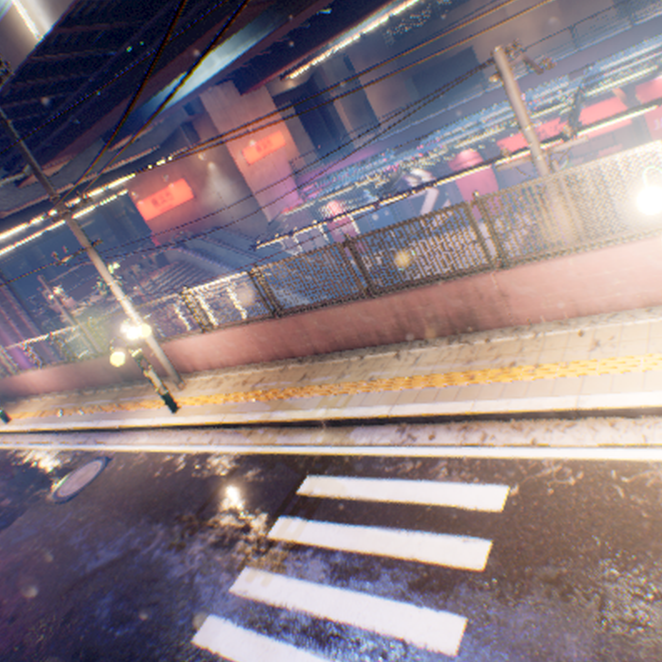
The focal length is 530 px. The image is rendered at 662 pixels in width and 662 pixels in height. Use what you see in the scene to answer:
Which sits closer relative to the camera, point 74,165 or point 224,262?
point 74,165

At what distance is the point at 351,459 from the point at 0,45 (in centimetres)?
1521

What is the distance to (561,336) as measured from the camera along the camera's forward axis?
7.77 metres

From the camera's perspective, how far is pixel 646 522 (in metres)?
5.08

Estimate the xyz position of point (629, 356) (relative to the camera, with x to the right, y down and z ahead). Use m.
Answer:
(3.73, 0.28, 6.71)

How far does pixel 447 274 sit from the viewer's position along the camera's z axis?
9038 mm

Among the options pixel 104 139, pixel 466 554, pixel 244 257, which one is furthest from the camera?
pixel 244 257

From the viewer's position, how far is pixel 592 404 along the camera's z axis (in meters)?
6.33

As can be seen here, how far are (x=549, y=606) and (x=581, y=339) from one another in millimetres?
3782

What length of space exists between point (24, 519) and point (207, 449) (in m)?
4.81

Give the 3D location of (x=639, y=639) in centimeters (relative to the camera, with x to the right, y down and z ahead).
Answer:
(237, 234, 435)

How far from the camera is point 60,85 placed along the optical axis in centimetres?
1861

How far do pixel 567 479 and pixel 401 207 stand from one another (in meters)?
30.9

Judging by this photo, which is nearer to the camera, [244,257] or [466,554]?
[466,554]

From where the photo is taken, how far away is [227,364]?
1333 cm

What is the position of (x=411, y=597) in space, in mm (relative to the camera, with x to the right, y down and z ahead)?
(808, 2639, 5669)

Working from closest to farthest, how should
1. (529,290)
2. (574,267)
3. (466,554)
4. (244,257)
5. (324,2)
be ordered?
1. (466,554)
2. (574,267)
3. (529,290)
4. (324,2)
5. (244,257)

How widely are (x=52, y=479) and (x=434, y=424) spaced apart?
10139 millimetres

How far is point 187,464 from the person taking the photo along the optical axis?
10.6m

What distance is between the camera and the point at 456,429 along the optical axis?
749 cm

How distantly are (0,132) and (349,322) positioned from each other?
1824 cm

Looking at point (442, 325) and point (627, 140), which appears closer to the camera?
point (442, 325)

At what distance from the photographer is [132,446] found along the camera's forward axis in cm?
1272
